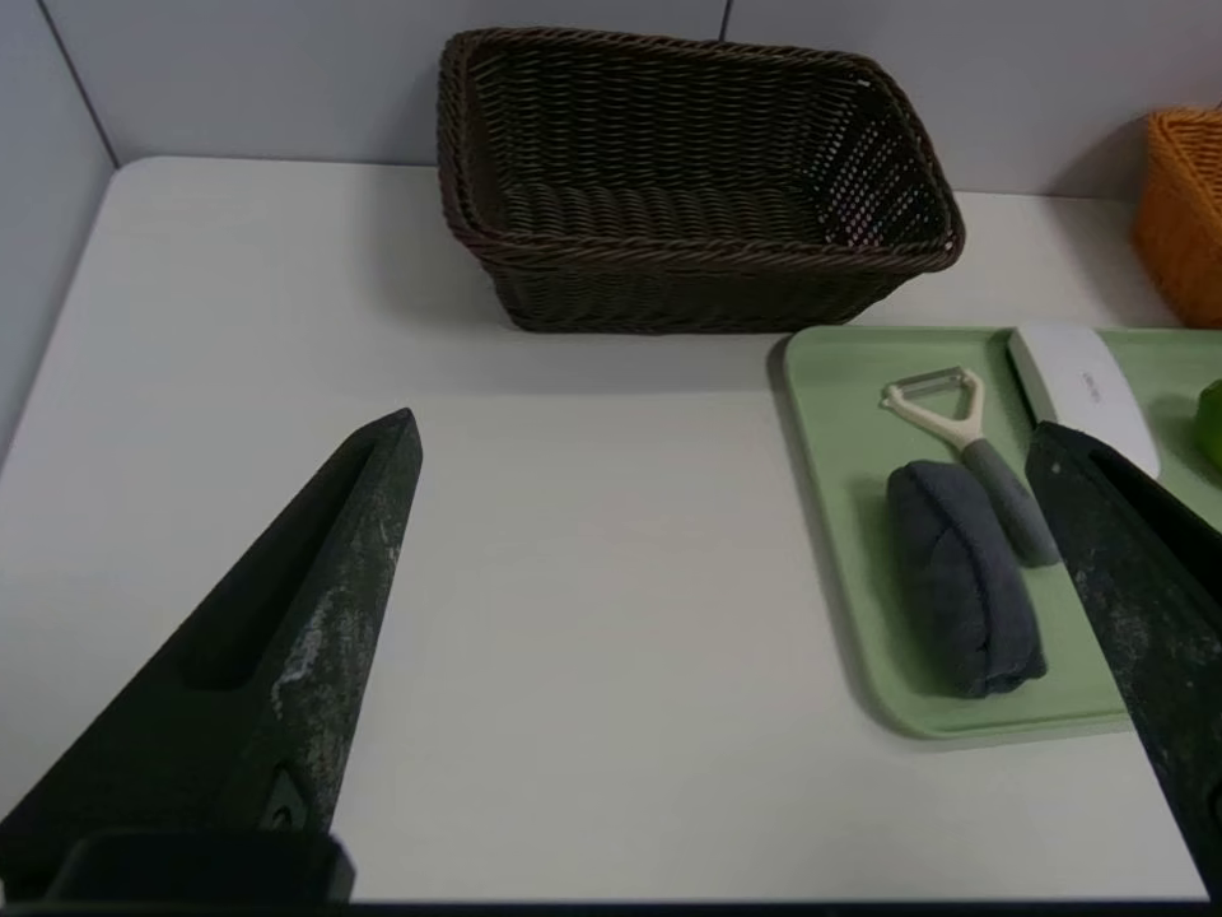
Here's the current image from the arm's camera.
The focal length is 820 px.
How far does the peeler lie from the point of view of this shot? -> 52.2 cm
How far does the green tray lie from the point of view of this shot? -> 52.1 cm
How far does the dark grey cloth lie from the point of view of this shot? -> 39.0 cm
